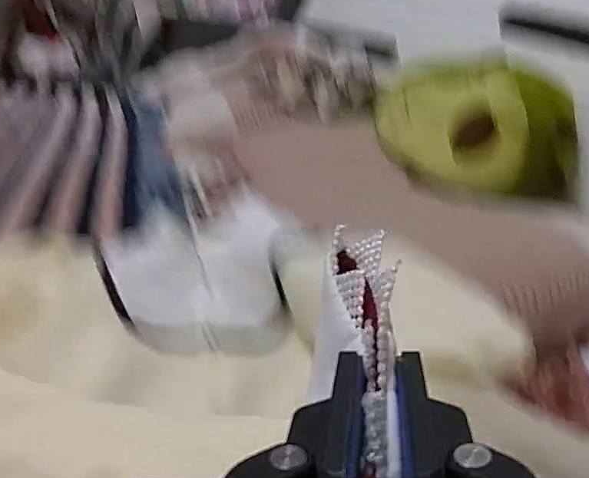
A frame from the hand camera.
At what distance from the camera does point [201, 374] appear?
14.4 in.

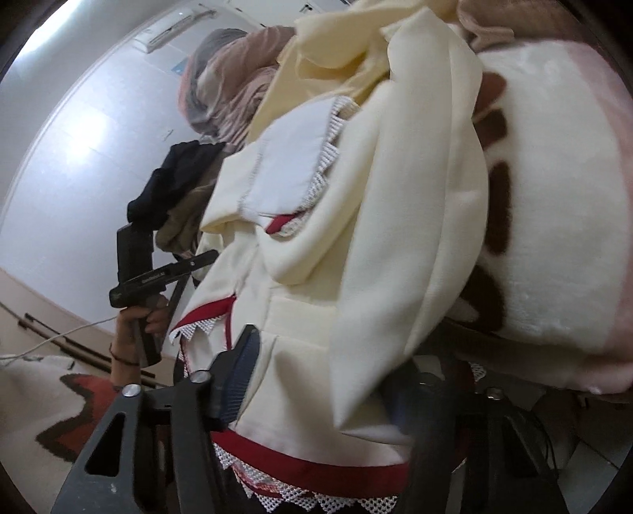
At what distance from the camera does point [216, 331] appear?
7.9 in.

